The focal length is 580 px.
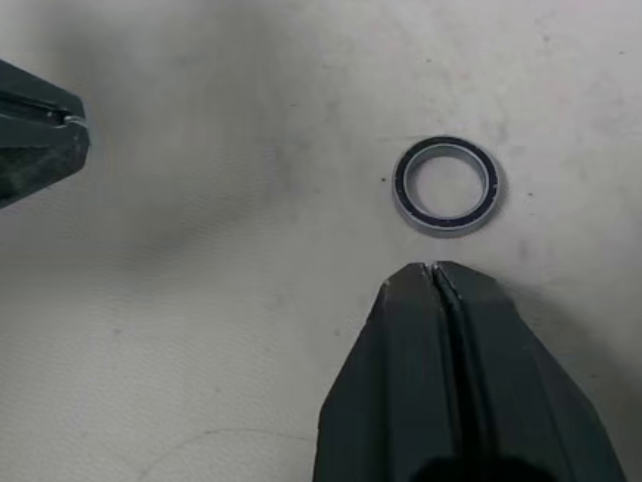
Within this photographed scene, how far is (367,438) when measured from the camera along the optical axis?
0.061 meters

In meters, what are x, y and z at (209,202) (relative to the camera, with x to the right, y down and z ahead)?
(-0.021, -0.007, 0.116)

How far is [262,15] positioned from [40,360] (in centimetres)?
8.6

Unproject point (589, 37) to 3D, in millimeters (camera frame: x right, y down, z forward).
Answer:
(58, -44, 119)

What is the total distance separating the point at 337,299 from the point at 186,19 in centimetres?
7.8

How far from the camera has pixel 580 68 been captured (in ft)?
0.381

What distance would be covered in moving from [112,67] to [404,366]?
0.340ft

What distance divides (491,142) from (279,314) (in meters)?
0.053

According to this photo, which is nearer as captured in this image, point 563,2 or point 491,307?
point 491,307

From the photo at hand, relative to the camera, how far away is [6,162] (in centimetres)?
8.0

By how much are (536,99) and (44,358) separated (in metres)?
0.107

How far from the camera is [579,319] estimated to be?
9.8 cm

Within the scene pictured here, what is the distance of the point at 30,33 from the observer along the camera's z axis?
0.143 meters

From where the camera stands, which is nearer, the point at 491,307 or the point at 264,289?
the point at 491,307

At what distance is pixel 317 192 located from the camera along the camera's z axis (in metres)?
0.114

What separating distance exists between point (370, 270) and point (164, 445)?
0.046 meters

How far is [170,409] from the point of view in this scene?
0.104 meters

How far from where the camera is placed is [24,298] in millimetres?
115

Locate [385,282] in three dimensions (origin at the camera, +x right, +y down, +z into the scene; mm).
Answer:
(11, 7, 96)

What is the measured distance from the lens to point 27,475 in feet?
0.343
